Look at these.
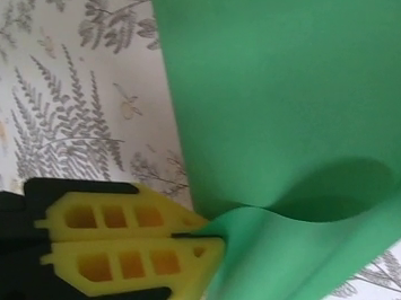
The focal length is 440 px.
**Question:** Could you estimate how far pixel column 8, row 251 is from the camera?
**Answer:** 0.135 m.

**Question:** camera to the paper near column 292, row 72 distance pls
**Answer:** 0.128 m.

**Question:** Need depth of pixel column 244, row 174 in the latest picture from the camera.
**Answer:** 0.154 m.

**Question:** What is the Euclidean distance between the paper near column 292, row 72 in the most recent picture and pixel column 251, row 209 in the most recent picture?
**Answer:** 0.052 m.

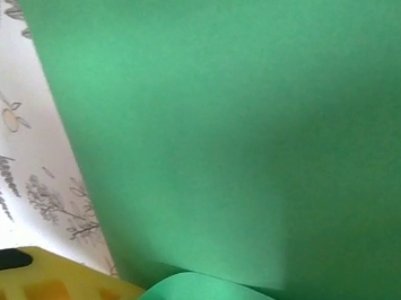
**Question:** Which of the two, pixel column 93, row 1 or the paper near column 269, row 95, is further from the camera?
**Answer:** Pixel column 93, row 1.

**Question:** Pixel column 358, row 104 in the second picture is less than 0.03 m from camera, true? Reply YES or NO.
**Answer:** NO.

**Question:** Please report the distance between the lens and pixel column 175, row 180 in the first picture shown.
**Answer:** 0.189 m.

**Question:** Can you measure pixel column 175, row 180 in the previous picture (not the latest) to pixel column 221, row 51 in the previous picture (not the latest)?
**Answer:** 0.063 m.

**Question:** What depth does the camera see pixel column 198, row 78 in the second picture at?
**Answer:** 0.088 m.

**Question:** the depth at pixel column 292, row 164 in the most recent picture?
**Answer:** 0.079 m.

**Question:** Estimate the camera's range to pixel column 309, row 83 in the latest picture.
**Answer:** 0.071 m.

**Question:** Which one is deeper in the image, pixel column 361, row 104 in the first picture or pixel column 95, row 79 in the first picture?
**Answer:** Pixel column 95, row 79 in the first picture.

